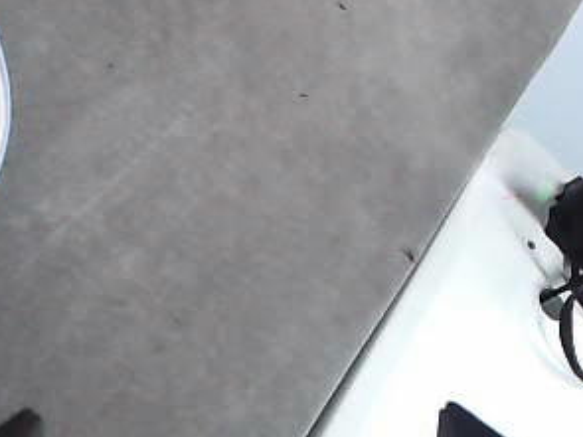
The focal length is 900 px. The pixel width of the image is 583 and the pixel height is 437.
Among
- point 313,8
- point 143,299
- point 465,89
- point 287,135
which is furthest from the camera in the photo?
point 465,89

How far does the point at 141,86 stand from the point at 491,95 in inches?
9.97

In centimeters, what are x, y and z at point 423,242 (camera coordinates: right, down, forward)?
(7.3, 1.3, 49.8)

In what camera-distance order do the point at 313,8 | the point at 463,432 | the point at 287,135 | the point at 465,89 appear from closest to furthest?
the point at 463,432, the point at 287,135, the point at 313,8, the point at 465,89

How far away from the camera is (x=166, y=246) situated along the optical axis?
0.408 m

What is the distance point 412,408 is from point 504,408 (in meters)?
0.063

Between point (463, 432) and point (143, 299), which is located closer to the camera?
point (463, 432)

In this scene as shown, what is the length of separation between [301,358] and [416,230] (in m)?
0.116

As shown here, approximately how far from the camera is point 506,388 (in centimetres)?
48.8

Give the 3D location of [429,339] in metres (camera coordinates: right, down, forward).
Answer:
(0.072, 0.063, 0.474)

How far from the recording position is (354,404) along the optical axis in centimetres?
43.2

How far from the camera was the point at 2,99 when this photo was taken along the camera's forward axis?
0.340m

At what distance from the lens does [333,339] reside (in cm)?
43.8

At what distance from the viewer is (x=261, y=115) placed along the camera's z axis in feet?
1.549

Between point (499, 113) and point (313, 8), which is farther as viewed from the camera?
point (499, 113)

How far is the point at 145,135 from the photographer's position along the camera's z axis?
0.425 m

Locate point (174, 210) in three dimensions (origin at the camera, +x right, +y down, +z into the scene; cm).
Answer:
(-5.5, -0.4, 41.8)

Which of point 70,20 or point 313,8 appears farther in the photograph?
point 313,8

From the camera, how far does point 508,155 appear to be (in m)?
0.573

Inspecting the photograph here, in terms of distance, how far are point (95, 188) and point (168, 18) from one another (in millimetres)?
113

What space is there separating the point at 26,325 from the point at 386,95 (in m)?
0.265

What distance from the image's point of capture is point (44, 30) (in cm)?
41.6

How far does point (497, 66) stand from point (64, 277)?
0.350 meters
